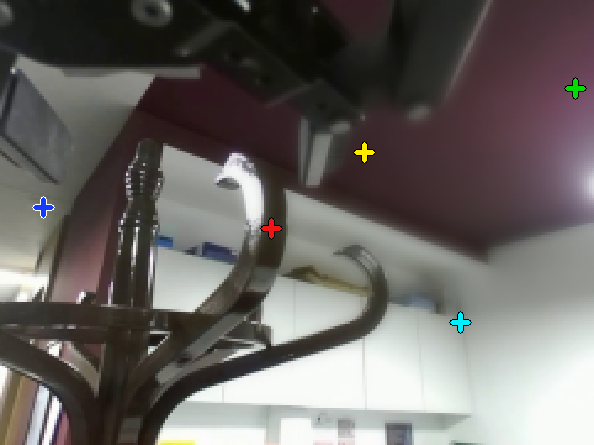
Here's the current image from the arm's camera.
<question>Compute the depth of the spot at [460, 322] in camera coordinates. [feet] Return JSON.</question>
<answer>{"answer_ft": 12.1}</answer>
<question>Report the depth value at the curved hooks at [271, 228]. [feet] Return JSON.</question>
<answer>{"answer_ft": 0.8}</answer>
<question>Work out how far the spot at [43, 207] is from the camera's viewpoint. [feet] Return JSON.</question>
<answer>{"answer_ft": 10.4}</answer>
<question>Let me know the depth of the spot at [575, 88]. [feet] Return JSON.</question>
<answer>{"answer_ft": 6.3}</answer>
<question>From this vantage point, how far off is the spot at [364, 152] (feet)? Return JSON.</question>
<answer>{"answer_ft": 7.7}</answer>
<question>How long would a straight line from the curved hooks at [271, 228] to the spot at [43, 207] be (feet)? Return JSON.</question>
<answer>{"answer_ft": 11.6}</answer>
